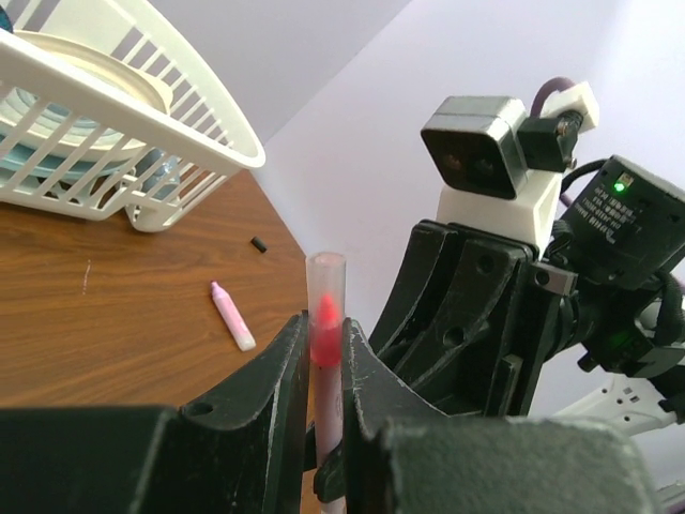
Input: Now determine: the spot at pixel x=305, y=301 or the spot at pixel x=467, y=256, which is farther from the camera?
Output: The spot at pixel x=305, y=301.
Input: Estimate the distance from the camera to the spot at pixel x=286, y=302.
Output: 68.1 centimeters.
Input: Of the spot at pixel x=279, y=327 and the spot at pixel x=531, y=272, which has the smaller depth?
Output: The spot at pixel x=531, y=272.
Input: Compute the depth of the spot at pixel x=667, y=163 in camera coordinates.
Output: 69.4 centimeters.
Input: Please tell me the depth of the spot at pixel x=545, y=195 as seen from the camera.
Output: 17.8 centimeters.
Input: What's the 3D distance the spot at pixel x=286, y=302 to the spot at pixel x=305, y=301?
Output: 6.7 centimeters.
